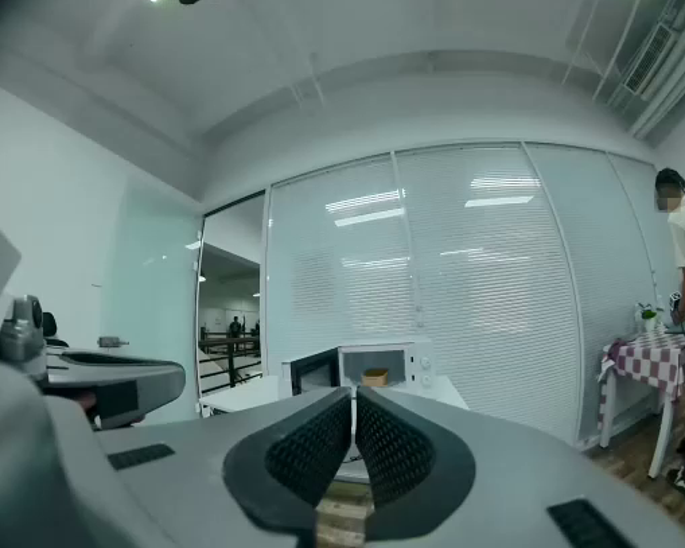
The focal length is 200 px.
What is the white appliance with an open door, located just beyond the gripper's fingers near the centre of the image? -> A microwave oven
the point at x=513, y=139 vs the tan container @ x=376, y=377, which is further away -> the point at x=513, y=139
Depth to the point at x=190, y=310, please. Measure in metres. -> 1.76 meters
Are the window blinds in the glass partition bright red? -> No, they are not.
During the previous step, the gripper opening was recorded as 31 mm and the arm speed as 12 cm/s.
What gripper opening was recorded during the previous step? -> The gripper opening was recorded as 31 mm.
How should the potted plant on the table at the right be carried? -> Upright, held by its pot
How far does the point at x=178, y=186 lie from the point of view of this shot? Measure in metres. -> 2.03 meters
